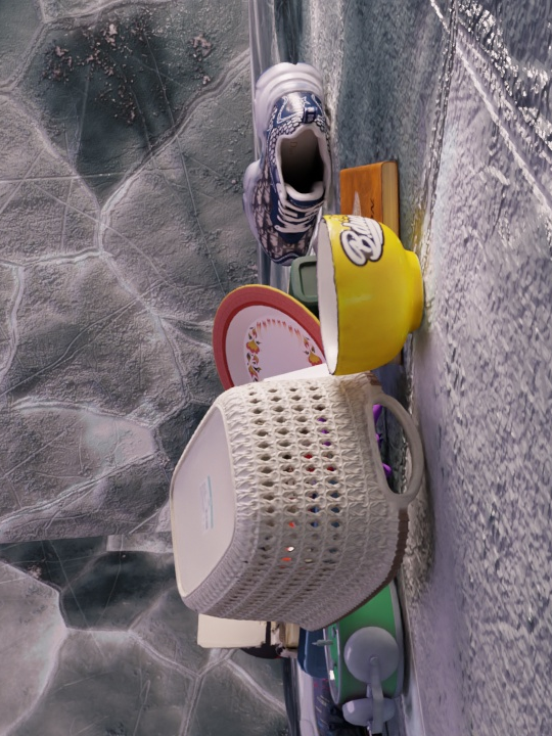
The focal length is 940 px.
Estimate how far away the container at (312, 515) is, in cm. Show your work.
Opposite edges: (302, 379), (304, 628)
True size parallel to the image plane: about 20.5 cm
Apparent size = sqrt((304 - 302)^2 + (628 - 379)^2) = 249 px
Depth = focal length * true size / apparent size = 940 * 20.5 / 249 = 77.4 cm
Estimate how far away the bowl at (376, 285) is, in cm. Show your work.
Opposite edges: (359, 215), (366, 371)
True size parallel to the image plane: about 11.4 cm
Apparent size = sqrt((366 - 359)^2 + (371 - 215)^2) = 156 px
Depth = focal length * true size / apparent size = 940 * 11.4 / 156 = 68.7 cm
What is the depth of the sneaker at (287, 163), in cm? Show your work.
Opposite edges: (303, 63), (277, 264)
True size parallel to the image plane: about 24.7 cm
Apparent size = sqrt((303 - 277)^2 + (264 - 63)^2) = 203 px
Depth = focal length * true size / apparent size = 940 * 24.7 / 203 = 114.4 cm
